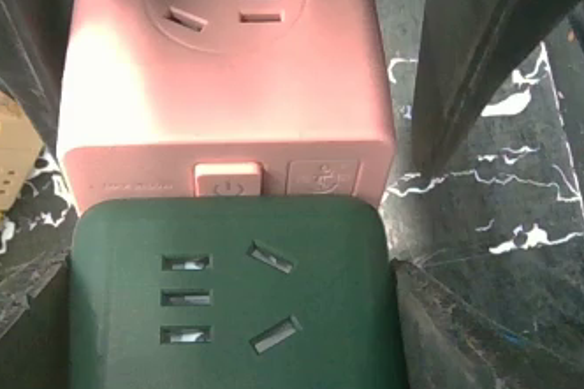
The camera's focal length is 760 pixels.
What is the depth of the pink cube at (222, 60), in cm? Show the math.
Real size ~ 5.5 cm
Endpoints: (67, 64), (382, 56)
Size in the image = sqrt((382 - 67)**2 + (64 - 56)**2) = 315 px
Depth = focal length * real size / size in the image = 760 * 5.5 / 315 = 13.3 cm
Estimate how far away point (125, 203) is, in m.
0.132
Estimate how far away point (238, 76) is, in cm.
13.1
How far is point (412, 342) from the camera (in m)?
0.122
